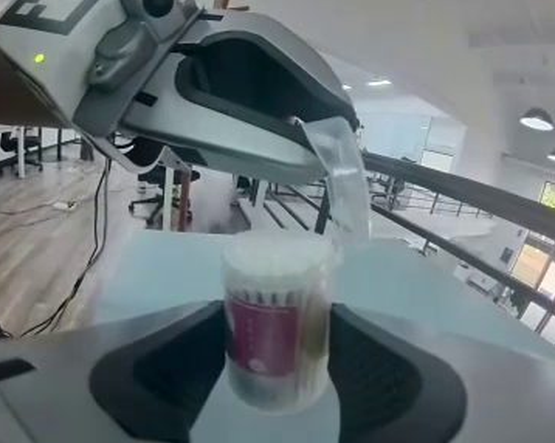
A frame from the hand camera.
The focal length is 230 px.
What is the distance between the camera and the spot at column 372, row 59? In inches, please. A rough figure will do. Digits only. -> 113
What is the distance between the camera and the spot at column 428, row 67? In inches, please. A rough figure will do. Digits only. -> 120
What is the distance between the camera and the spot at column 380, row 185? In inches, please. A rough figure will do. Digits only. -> 175
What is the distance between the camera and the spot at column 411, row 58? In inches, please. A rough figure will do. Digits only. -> 115
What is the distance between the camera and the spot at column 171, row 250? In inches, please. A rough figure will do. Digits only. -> 19
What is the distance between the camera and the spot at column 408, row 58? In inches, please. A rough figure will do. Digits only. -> 115
